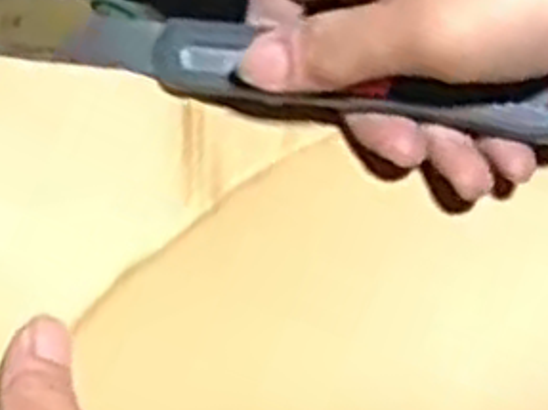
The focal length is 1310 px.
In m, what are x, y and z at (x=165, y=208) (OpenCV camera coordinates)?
(-0.035, 0.001, 0.440)

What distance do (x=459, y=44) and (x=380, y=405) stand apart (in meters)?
0.115

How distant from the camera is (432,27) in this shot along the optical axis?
15.21 inches

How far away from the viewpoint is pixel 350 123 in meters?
0.438

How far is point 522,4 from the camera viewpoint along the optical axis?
1.247 ft

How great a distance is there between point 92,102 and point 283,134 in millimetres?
64

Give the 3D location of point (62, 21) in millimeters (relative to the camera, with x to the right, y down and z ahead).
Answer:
(-217, -189, 1381)

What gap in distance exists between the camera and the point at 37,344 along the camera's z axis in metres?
0.413

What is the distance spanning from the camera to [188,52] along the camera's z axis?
44.0 cm

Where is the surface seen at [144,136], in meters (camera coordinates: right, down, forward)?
(-0.043, -0.023, 0.445)

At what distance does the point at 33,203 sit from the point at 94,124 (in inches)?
1.31

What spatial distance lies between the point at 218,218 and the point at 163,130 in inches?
1.40

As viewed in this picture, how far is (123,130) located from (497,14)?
135 mm

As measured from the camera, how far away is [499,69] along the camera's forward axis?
39.3 cm

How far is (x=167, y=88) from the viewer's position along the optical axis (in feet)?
1.475

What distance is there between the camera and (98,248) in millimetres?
433

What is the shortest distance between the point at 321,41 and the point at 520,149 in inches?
2.88

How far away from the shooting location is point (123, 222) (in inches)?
17.13
